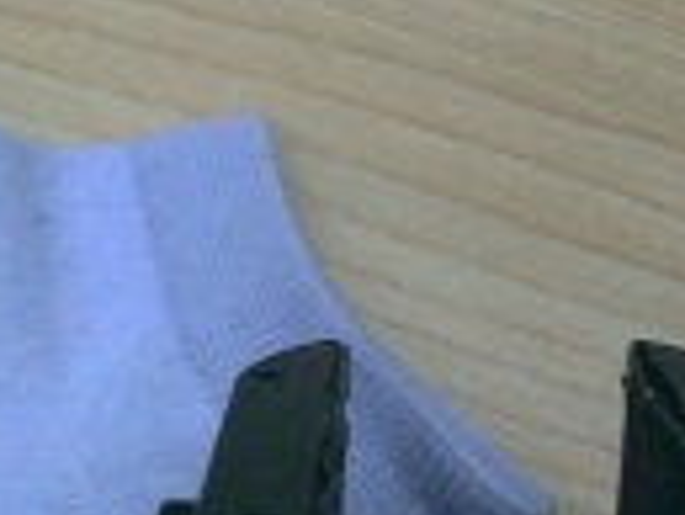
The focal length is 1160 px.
[request] What is the direct line distance between the spot at pixel x=103, y=209 and the spot at pixel x=597, y=273, in cm? Format: JSON
[reply] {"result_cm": 5.7}
[request] Is the spot at pixel x=289, y=384 at a shallower depth than the spot at pixel x=135, y=55? Format: JSON
[reply] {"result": true}
[request] Estimate the distance between the camera and the spot at pixel x=103, y=209. In cm, please. Format: JSON
[reply] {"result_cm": 12.6}
[request] From where this photo was taken, how far away is the spot at pixel x=597, y=273, in cm? Format: JSON
[reply] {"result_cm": 13.6}
